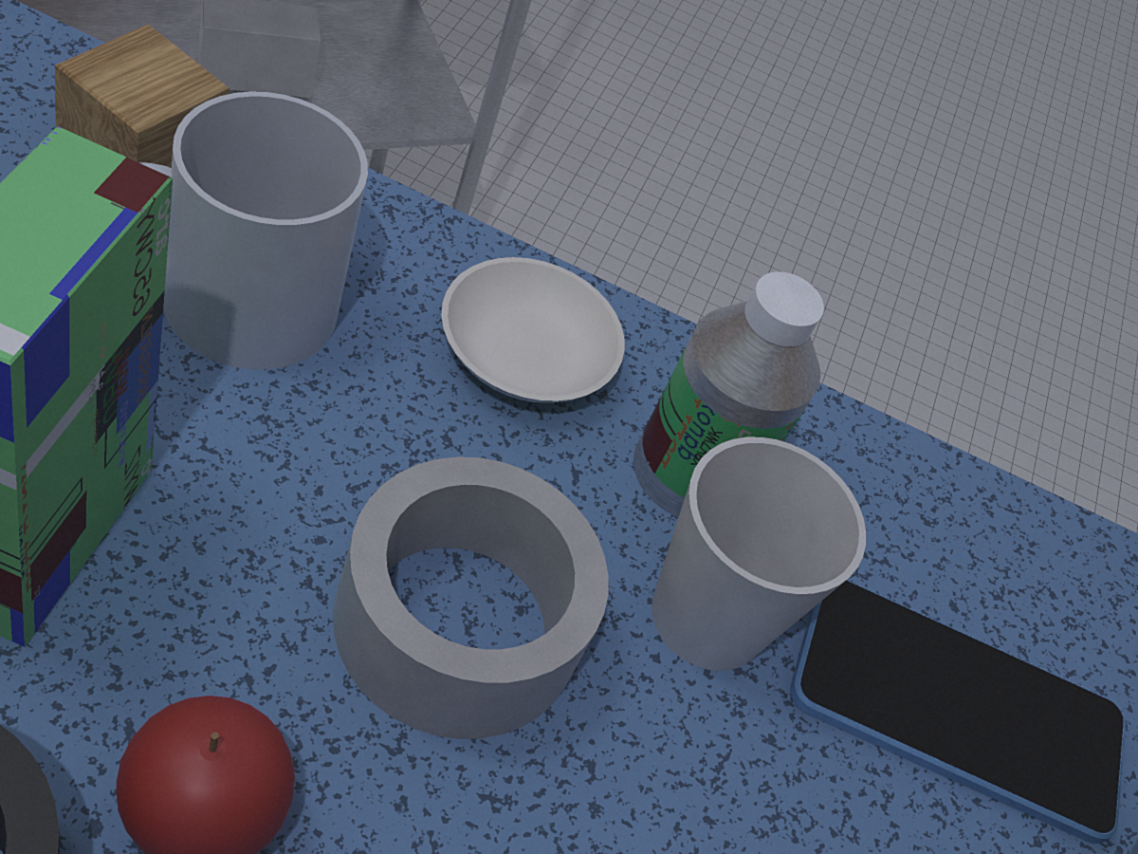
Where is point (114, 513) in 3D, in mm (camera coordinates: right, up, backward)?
(-184, -35, -580)

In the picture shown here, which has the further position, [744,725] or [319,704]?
[744,725]

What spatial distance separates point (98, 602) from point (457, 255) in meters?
0.26

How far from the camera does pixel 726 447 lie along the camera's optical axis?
0.59 m

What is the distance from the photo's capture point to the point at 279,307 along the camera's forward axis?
623 millimetres

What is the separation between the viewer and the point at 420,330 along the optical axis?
69.4cm

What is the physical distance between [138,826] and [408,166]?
5.511 feet

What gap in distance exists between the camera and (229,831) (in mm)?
476

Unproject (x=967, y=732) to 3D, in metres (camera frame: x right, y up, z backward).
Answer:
(0.174, -0.133, -0.625)

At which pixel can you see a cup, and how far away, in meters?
(766, 536), 0.626 meters

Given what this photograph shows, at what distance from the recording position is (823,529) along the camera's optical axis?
601mm

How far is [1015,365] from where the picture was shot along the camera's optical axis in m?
2.16

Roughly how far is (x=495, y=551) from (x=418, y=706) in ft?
0.30

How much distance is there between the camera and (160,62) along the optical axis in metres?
0.68

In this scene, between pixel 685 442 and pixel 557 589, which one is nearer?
pixel 557 589

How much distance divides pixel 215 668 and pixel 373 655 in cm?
6.5

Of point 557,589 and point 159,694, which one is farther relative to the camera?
point 557,589

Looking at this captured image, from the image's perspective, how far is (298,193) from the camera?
669 mm
